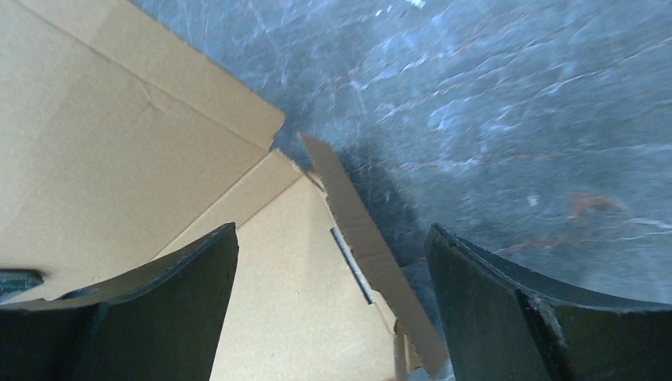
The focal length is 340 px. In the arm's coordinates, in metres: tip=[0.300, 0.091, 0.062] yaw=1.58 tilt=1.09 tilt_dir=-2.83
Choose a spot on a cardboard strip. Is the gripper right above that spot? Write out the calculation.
Cardboard strip: at (369, 249)
Spot straight below the gripper: (360, 230)
Error right in the picture ≈ 0.008 m
Error up in the picture ≈ -0.009 m
Picture right, in the arm's axes = (cos(yaw), sin(yaw)) = (cos(1.58), sin(1.58)) = (-0.009, 1.000)
Picture up, in the arm's axes = (-sin(yaw), cos(yaw)) = (-1.000, -0.009)
Move = error right * picture right + error up * picture up = 0.008 * (-0.009, 1.000) + (-0.009) * (-1.000, -0.009) = (0.009, 0.008) m
New position = tip + move = (0.300, 0.091) + (0.009, 0.008) = (0.309, 0.099) m
Length of the move = sqrt(0.009^2 + 0.008^2) = 0.012 m
Lined up (within 0.02 m)? 0.012 < 0.02, so yes
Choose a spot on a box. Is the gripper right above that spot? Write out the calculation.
Box: at (139, 162)
Spot straight below the gripper: (360, 230)
Error right in the picture ≈ -0.109 m
Error up in the picture ≈ 0.037 m
Picture right, in the arm's axes = (cos(yaw), sin(yaw)) = (cos(1.58), sin(1.58)) = (-0.009, 1.000)
Picture up, in the arm's axes = (-sin(yaw), cos(yaw)) = (-1.000, -0.009)
Move = error right * picture right + error up * picture up = -0.109 * (-0.009, 1.000) + 0.037 * (-1.000, -0.009) = (-0.036, -0.109) m
New position = tip + move = (0.300, 0.091) + (-0.036, -0.109) = (0.264, -0.018) m
Length of the move = sqrt((-0.036)^2 + (-0.109)^2) = 0.115 m
Lined up (within 0.02 m)? 0.115 >= 0.02, so no
